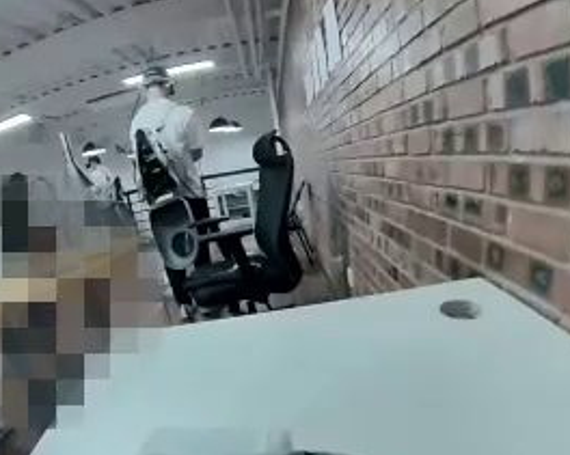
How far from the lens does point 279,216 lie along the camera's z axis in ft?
4.936

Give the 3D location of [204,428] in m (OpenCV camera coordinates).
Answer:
(-0.074, 0.172, 0.246)

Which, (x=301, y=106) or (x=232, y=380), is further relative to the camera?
(x=301, y=106)

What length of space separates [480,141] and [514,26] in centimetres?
16.7

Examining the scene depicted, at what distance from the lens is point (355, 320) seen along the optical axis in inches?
15.59

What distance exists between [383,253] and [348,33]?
748 mm

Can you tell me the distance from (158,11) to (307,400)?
4096 mm

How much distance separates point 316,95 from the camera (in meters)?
1.902

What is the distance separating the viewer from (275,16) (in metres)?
3.312

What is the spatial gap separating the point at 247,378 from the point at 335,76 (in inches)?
52.39

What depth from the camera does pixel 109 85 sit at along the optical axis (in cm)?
437.0

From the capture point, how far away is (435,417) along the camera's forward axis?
0.216 m

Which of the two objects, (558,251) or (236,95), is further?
(236,95)

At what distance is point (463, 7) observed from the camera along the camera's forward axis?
16.54 inches

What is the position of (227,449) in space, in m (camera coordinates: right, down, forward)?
(-0.048, 0.173, 0.217)

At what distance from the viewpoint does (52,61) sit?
130.75 inches

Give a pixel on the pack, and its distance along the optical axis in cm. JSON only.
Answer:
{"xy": [180, 453], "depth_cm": 21.7}

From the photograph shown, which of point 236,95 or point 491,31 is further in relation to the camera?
point 236,95
